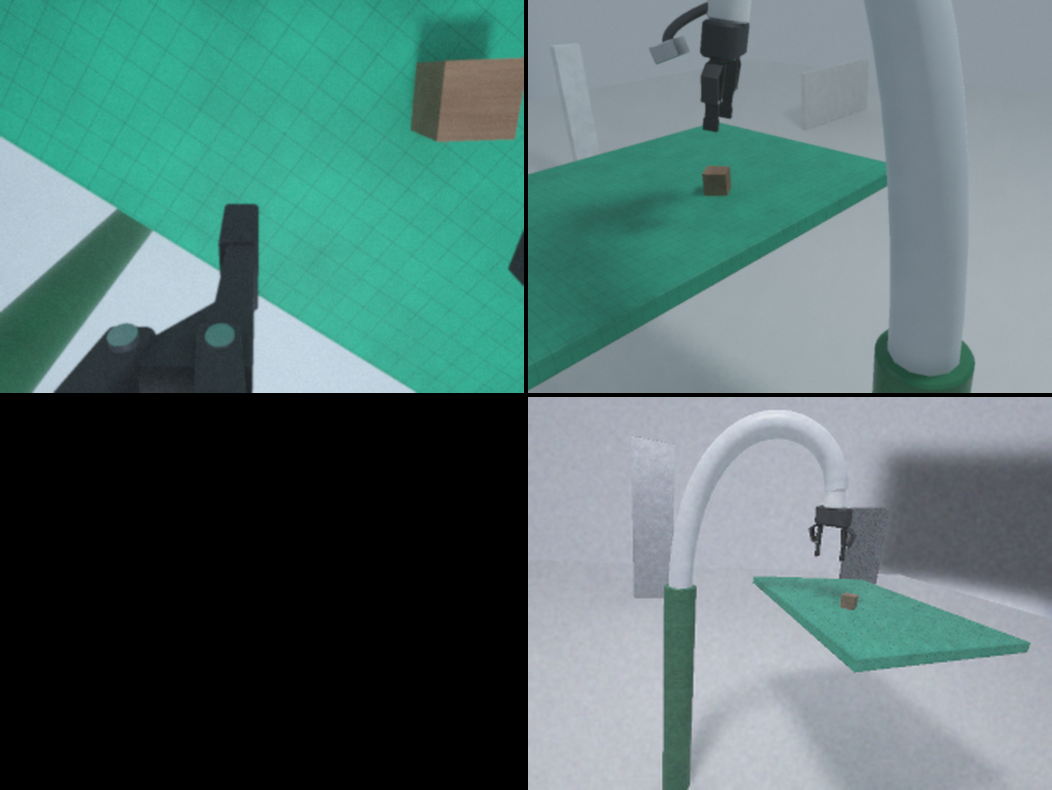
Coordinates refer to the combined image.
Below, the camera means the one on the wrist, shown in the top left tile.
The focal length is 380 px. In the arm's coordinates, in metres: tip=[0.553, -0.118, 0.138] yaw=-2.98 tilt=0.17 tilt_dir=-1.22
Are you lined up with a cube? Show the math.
Cube: pixel (468, 99)
Spot straight below the gripper: (323, 144)
Error right in the image ≈ 0.065 m
Error up in the image ≈ 0.031 m
Image right, in the arm's axes = (cos(yaw), sin(yaw)) = (cos(-2.98), sin(-2.98)) = (-0.987, -0.161)
Image up, in the arm's axes = (-sin(yaw), cos(yaw)) = (0.161, -0.987)
Move = error right · image right + error up · image up = 0.065 · (-0.987, -0.161) + 0.031 · (0.161, -0.987) = (-0.059, -0.041) m
Goal = tip + move = (0.553, -0.118) + (-0.059, -0.041) = (0.494, -0.159) m
Distance to move = √((-0.059)² + (-0.041)²) = 0.072 m
Lined up (within 0.02 m)? 0.072 ≥ 0.02, so no
